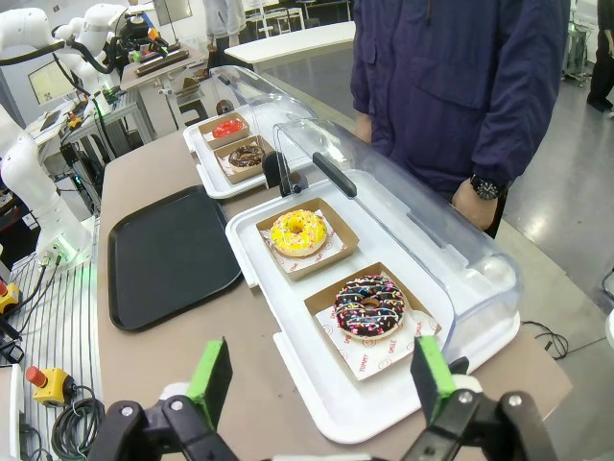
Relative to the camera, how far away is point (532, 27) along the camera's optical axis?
35.0 cm

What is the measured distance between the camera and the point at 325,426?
1.178ft

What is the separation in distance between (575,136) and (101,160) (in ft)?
10.953

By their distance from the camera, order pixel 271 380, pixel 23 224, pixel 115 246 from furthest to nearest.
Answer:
pixel 23 224
pixel 115 246
pixel 271 380

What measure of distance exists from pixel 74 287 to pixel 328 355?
91.4cm

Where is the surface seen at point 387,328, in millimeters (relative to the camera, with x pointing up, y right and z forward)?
(-109, 106, 419)

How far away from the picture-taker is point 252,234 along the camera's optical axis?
25.19 inches

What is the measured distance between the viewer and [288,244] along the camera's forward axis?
1.842ft

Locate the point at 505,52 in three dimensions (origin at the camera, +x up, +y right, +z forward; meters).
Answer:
(0.282, 0.303, 0.406)

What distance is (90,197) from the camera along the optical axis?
1758mm

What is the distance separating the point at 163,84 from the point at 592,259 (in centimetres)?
254.4

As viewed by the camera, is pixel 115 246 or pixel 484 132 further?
pixel 115 246

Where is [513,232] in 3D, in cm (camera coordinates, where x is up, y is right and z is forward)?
(4.4, 109.6, 158.5)

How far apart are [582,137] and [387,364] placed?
283.2 cm

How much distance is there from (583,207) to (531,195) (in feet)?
1.151

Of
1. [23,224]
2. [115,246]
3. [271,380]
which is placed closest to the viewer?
[271,380]

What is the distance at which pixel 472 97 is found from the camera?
50.0 centimetres

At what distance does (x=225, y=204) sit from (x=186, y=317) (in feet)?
1.001

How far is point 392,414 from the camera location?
1.120 ft

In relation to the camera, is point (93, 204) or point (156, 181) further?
point (93, 204)

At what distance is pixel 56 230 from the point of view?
1.026 metres

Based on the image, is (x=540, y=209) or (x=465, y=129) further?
(x=540, y=209)

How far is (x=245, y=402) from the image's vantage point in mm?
416
